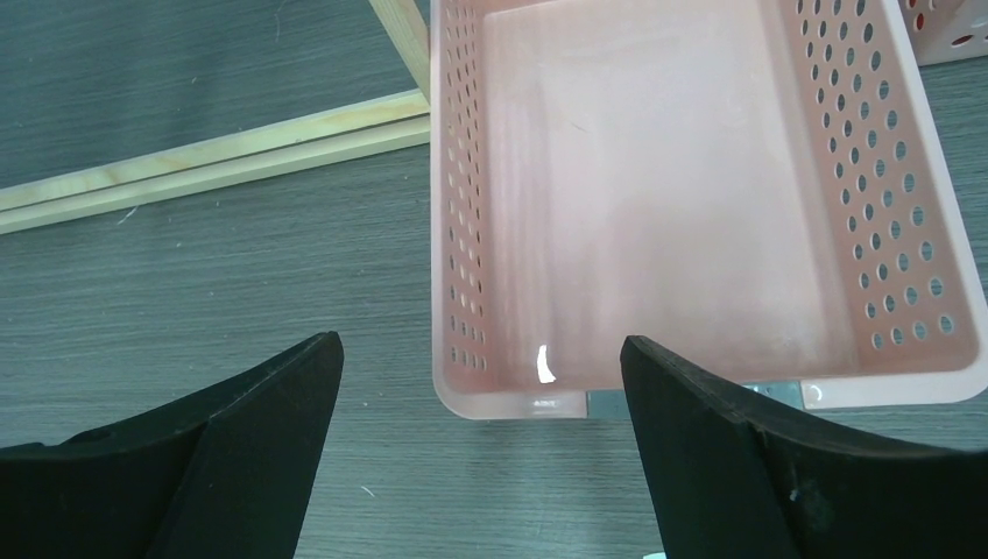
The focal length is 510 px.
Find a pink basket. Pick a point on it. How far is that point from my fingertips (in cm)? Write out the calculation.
Where the fingertips would meet: pixel (477, 347), depth: about 14.9 cm
Pink basket: pixel (694, 192), depth: about 29.6 cm
Forward = object depth - fingertip depth = 29.6 - 14.9 = 14.7 cm
Right of the fingertips: about 12.5 cm
Down from the fingertips: about -7.3 cm
Straight-line distance = sqrt(forward^2 + right^2 + down^2) = sqrt(14.7^2 + 12.5^2 + (-7.3)^2) = 20.6 cm
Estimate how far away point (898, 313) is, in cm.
22.0
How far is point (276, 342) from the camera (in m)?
0.339
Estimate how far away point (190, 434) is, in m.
0.076
